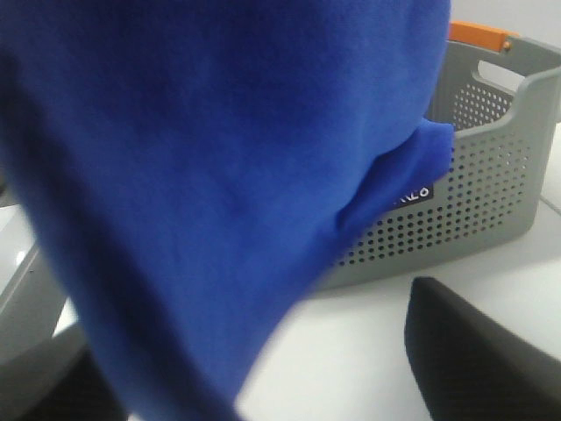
Checking: how far is pixel (35, 408) from my camera right now in cm? Tell me briefly. -> Relative to the camera, pixel (35, 408) sits at a depth of 6.3 centimeters.
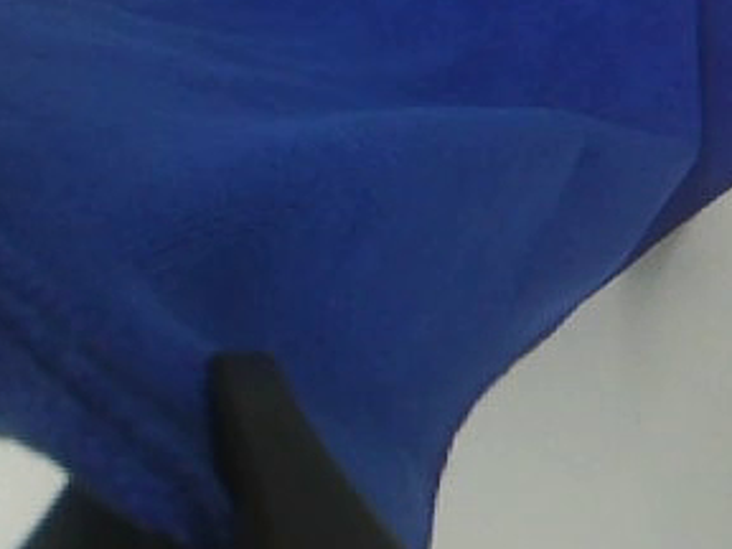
Checking: how far is pixel (707, 369) from my camera right now in cm? Tell me briefly. -> Relative to the camera, pixel (707, 369) sits at a depth of 47.3 centimeters.
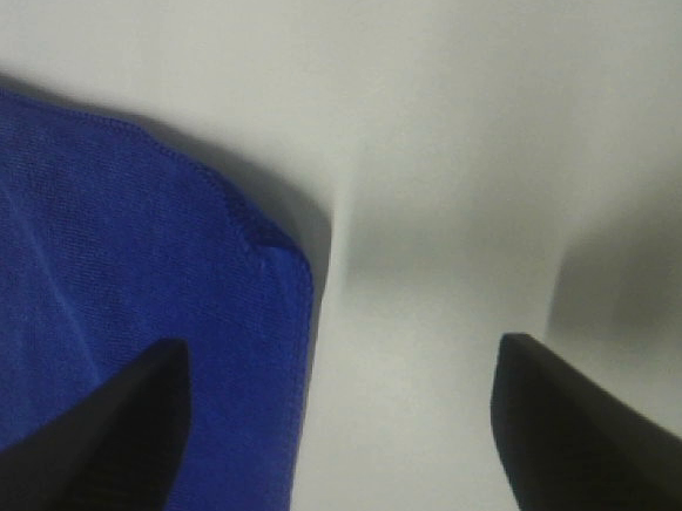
Checking: how far is pixel (106, 143) from my camera right now in cm? Tell me briefly. -> Relative to the camera, pixel (106, 143) sits at a depth of 18.6 centimeters.
